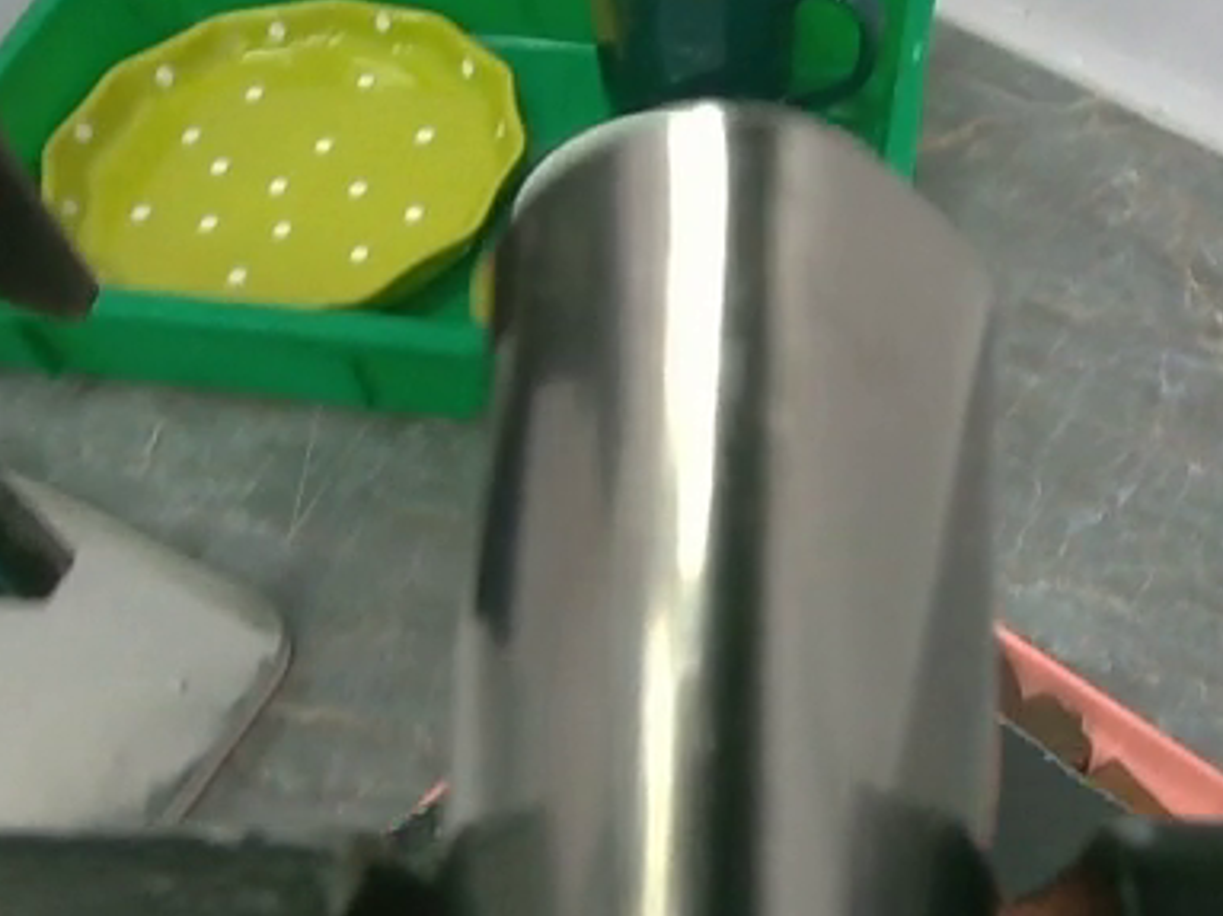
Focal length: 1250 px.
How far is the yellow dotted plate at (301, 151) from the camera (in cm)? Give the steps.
Real span ~ 19.5 cm
Edge pixels: (46, 153), (522, 153)
Span in the image = 522 - 46 = 476 px
Depth = focal length * real span / span in the image = 1250 * 19.5 / 476 = 51.2 cm
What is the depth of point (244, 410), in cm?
46.8
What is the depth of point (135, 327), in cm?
42.3
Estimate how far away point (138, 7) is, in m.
0.560
